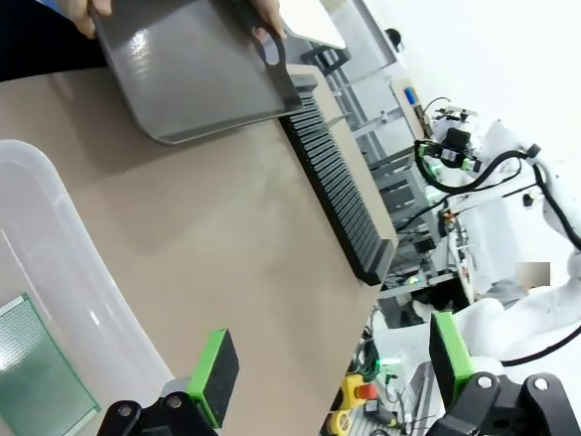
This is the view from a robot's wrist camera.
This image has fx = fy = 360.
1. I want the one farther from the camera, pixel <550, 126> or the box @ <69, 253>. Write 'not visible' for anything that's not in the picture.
pixel <550, 126>
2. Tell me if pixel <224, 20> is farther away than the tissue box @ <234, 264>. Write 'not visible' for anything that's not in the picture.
not visible
